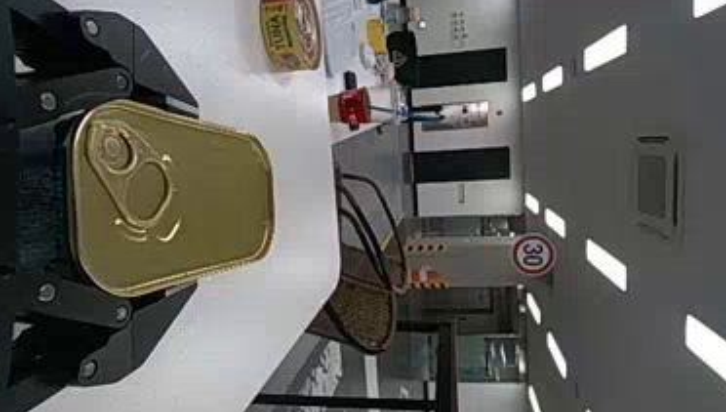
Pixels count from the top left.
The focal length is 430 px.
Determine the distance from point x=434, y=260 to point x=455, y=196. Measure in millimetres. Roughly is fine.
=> Approximately 2104mm.
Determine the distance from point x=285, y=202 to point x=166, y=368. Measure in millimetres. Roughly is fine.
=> Approximately 196mm.
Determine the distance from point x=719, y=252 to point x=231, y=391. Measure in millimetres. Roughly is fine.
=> Approximately 3570mm.
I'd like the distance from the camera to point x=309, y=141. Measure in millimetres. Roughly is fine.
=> Approximately 473mm.
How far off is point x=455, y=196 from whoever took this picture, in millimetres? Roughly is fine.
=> Approximately 9043mm.
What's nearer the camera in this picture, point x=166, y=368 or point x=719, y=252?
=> Point x=166, y=368.
